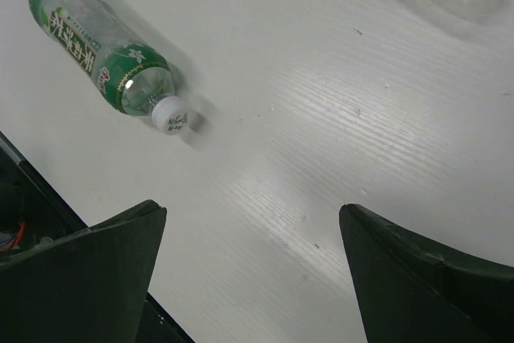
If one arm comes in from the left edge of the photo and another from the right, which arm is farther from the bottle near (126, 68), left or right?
right

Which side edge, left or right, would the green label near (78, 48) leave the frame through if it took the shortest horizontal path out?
left

